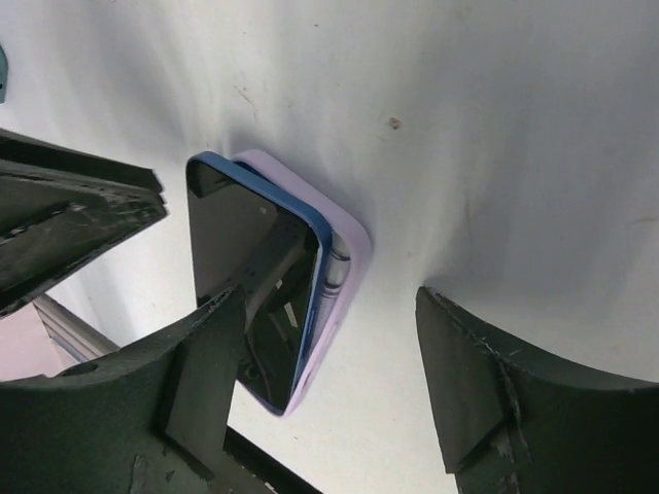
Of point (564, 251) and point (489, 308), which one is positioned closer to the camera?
point (564, 251)

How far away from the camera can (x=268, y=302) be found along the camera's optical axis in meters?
0.190

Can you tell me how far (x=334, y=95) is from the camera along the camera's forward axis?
0.144 m

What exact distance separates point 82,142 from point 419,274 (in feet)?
0.862

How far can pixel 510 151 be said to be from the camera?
0.115 meters

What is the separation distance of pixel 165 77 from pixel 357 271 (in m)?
0.136

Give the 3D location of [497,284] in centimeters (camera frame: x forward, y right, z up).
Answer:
(13.3, 5.7, -1.3)

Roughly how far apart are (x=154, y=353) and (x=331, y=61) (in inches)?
4.28

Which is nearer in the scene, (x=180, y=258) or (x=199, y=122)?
(x=199, y=122)

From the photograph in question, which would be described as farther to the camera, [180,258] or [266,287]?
[180,258]

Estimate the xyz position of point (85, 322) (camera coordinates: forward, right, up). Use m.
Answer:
(0.482, -0.290, -0.094)

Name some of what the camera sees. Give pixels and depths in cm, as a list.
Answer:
- case (345,247): 17.0 cm
- phone (242,237): 17.7 cm

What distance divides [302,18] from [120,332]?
1.241 feet

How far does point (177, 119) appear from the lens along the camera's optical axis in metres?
0.207

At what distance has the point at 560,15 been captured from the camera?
0.314 ft

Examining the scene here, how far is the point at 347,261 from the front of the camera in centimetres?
17.0

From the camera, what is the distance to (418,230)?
14.4 cm

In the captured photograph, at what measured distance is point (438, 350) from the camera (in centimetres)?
11.8
